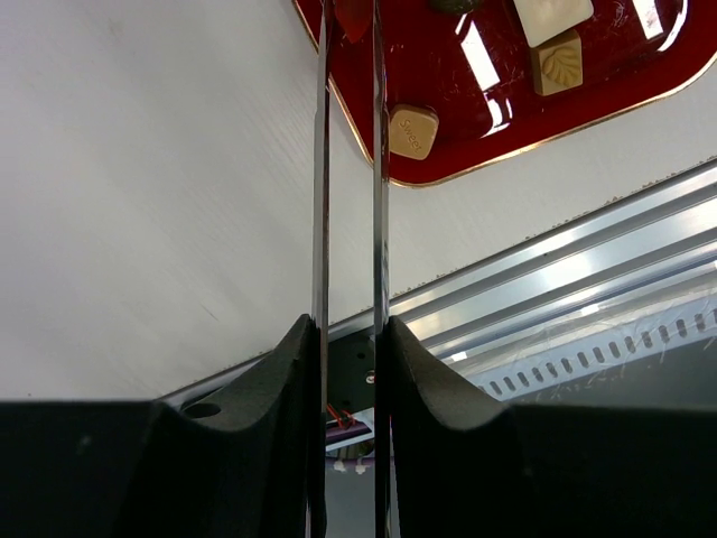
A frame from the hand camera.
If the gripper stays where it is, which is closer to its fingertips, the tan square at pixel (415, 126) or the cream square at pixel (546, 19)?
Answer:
The tan square
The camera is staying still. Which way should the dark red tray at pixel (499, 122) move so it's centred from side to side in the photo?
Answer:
Left
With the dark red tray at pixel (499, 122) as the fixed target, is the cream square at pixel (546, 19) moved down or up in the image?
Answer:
Down
